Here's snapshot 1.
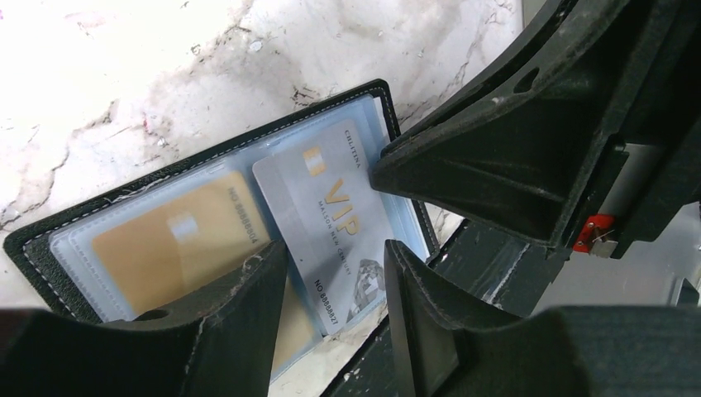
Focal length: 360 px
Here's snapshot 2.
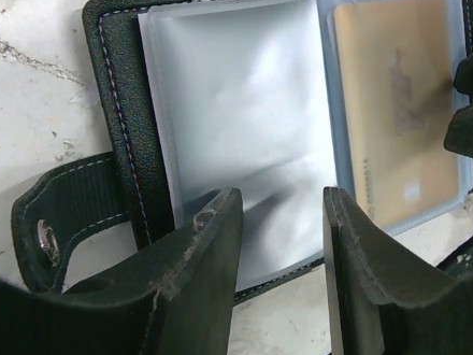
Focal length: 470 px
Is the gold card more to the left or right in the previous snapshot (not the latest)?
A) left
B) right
A) left
